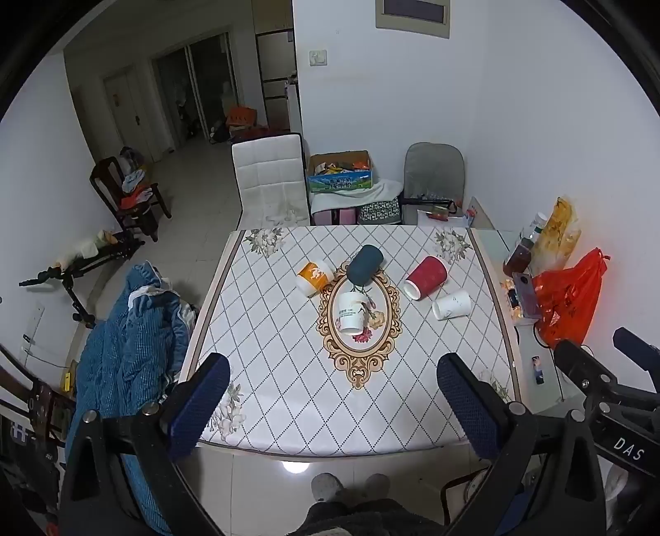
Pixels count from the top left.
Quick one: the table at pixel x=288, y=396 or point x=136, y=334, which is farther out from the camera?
point x=136, y=334
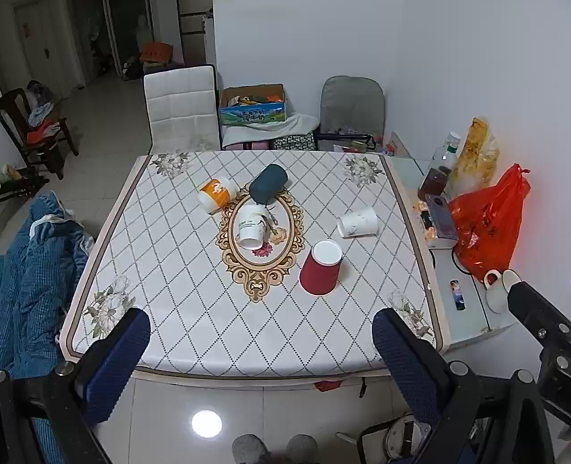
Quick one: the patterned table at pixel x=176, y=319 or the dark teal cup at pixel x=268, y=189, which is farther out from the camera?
the dark teal cup
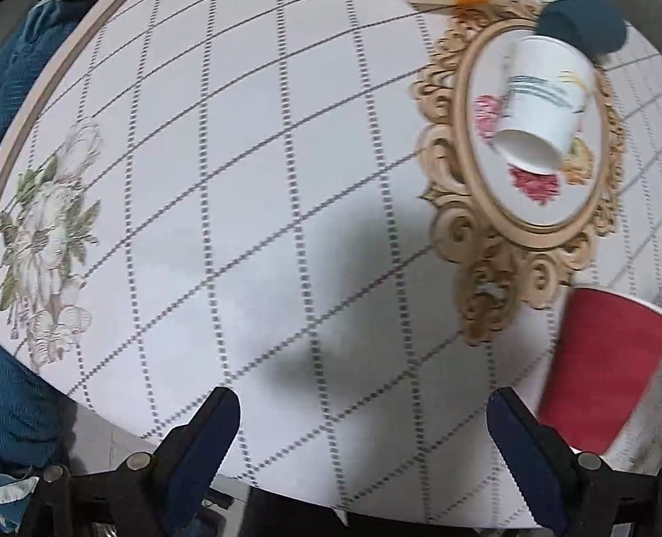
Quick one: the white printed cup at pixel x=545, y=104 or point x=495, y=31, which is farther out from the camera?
point x=495, y=31
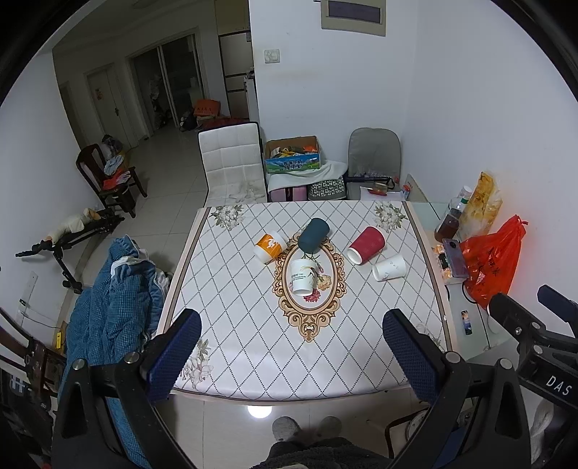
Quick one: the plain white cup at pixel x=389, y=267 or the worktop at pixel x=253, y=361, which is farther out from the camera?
the plain white cup
